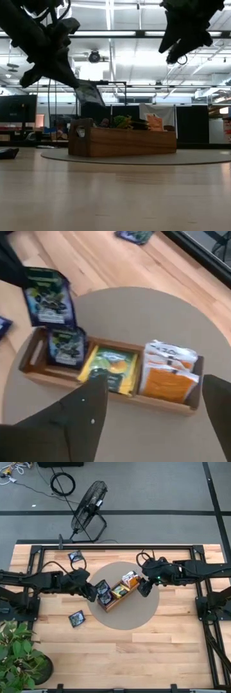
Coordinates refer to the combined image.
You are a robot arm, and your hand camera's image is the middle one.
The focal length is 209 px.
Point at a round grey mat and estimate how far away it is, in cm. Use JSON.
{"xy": [181, 435], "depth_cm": 29.6}
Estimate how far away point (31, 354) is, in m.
0.288
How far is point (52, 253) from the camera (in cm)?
45.0
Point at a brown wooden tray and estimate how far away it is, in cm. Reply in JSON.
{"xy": [36, 369], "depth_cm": 30.3}
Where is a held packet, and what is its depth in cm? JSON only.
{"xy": [47, 298], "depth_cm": 24.2}
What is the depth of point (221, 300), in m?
0.389
